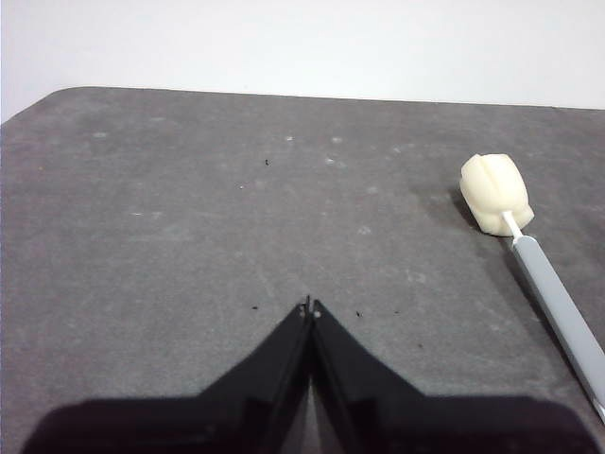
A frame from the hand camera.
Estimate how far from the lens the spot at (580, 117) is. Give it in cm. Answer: 72.4 cm
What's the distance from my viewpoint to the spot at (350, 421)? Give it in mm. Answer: 73 mm
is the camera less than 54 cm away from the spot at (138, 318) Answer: yes
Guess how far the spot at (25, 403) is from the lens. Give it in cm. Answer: 22.7 cm
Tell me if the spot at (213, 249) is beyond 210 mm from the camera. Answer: yes
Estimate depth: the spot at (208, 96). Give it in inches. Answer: 27.2 in
